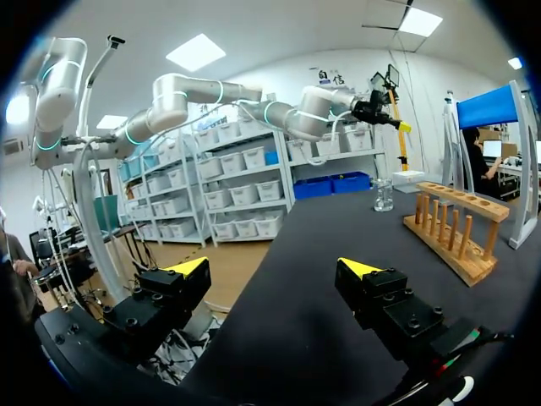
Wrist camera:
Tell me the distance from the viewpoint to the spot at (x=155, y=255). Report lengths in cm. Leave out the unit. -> 231
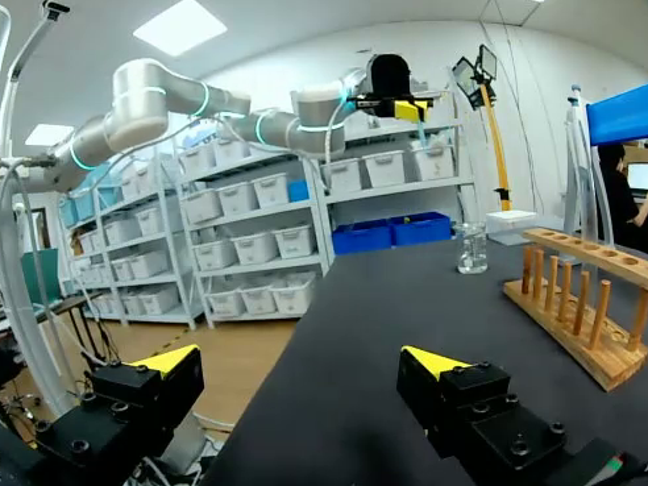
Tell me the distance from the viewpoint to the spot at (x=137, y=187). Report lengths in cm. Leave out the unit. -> 227
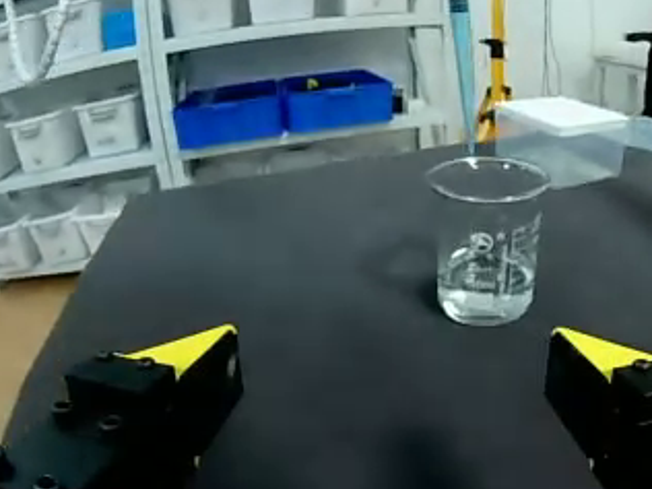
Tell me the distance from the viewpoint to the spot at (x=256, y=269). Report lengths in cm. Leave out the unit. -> 33
